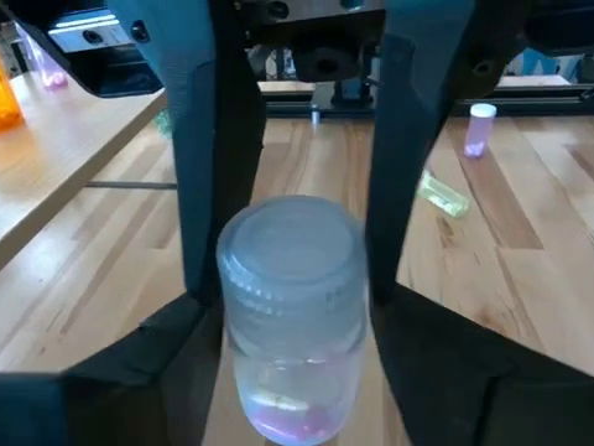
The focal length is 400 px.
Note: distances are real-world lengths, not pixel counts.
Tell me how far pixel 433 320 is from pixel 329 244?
27 mm

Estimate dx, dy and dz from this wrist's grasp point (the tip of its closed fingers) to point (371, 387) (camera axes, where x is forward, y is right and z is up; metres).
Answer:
(0.164, 0.048, -0.091)

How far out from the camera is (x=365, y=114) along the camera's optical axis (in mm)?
622

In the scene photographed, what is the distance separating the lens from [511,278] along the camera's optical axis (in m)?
0.349

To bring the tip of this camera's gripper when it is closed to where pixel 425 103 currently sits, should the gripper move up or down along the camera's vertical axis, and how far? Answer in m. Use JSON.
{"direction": "up", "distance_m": 0.044}

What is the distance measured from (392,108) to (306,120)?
0.575 m

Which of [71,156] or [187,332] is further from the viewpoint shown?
[71,156]

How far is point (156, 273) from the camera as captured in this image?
370 mm

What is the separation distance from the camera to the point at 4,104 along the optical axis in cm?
28.7

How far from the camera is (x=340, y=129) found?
1.999 feet

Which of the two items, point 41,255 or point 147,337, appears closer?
point 147,337

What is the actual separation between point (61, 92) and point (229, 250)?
1.167 feet

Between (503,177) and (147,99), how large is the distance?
39.6 centimetres

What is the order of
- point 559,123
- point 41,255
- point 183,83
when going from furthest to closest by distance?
point 559,123 → point 41,255 → point 183,83

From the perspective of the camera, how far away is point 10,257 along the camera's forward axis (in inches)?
7.30

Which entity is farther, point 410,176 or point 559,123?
point 559,123

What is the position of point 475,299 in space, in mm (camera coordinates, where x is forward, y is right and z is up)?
(333, 144, -62)

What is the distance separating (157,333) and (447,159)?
50.7 cm

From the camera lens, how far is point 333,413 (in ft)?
0.370

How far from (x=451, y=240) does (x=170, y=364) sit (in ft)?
1.215

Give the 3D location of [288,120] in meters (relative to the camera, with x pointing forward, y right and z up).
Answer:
(0.647, -0.014, 0.164)

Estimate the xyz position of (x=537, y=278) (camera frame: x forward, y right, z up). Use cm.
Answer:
(34.8, 20.1, -4.6)

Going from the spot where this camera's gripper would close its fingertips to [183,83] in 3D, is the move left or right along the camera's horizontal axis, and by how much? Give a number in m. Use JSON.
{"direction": "left", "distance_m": 0.029}

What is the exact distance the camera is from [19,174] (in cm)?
23.2

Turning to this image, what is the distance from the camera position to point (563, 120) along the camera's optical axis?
0.596m

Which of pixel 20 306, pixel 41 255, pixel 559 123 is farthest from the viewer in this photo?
pixel 559 123

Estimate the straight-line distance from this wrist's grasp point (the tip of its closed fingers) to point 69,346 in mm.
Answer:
279
